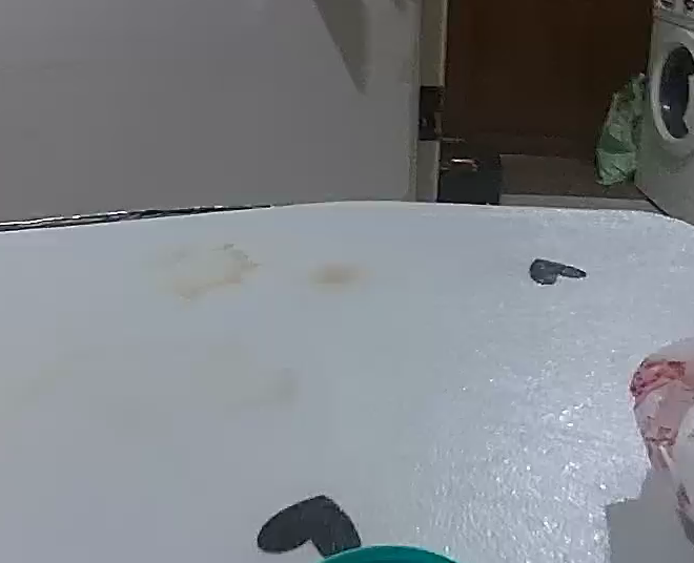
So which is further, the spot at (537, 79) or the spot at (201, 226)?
The spot at (537, 79).
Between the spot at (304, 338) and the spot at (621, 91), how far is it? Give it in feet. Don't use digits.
Nine feet.
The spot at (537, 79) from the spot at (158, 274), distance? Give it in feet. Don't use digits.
Nine feet.
